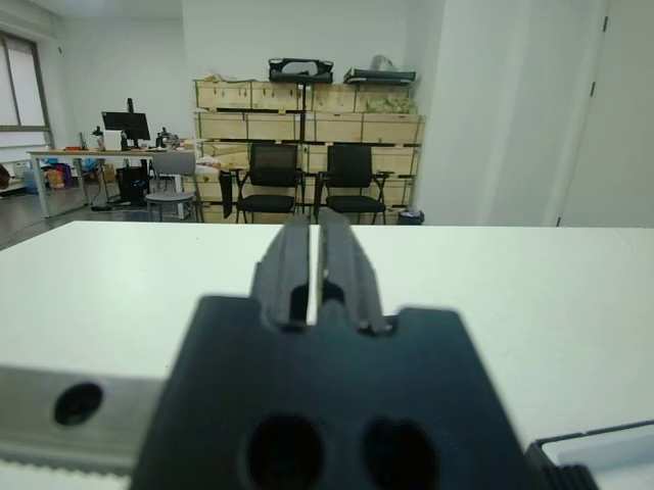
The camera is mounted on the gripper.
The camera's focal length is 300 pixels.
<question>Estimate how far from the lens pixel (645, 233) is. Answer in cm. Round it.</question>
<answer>Depth: 66 cm.</answer>
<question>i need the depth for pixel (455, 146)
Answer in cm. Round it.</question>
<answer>Its depth is about 264 cm.</answer>
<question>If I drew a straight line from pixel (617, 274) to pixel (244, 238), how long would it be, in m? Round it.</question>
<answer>The distance is about 0.62 m.</answer>
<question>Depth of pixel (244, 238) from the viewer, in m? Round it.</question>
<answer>About 0.58 m.</answer>
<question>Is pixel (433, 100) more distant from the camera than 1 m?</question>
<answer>yes</answer>
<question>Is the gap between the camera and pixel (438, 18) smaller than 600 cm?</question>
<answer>yes</answer>
